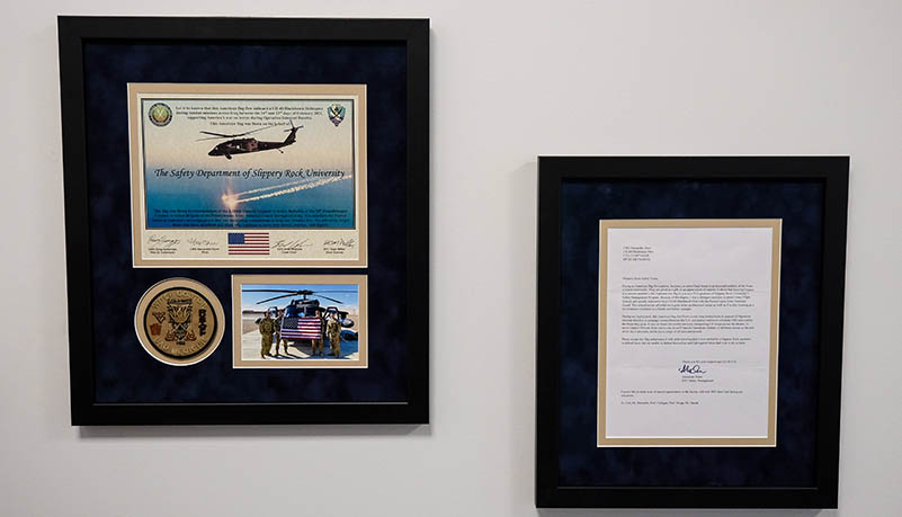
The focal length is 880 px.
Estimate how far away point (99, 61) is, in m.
1.11
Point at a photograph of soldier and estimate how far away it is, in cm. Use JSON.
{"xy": [297, 322], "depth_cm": 113.9}
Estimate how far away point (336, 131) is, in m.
1.12
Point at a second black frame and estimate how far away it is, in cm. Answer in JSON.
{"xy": [552, 322], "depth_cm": 113.5}
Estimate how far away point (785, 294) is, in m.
1.14
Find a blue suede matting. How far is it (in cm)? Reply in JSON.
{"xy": [130, 282], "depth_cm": 113.4}
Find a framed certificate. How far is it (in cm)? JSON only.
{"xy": [248, 220], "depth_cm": 112.7}
